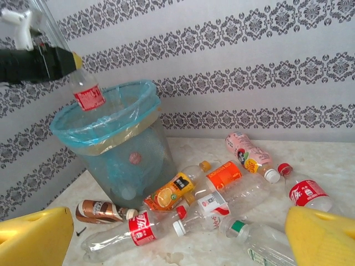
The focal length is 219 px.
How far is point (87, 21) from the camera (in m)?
0.731
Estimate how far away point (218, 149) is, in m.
0.715
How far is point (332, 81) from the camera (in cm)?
52.9
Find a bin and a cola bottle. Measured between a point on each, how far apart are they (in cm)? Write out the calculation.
Bin: pixel (111, 166), depth ≈ 48.7 cm
Cola bottle: pixel (86, 95), depth ≈ 48.6 cm
Gap across the image ≈ 16.8 cm
Depth gap = 48.7 - 48.6 = 0.1 cm
Total distance = √(gap across the image² + depth gap²) = √(16.8² + 0.1²) = 16.8 cm
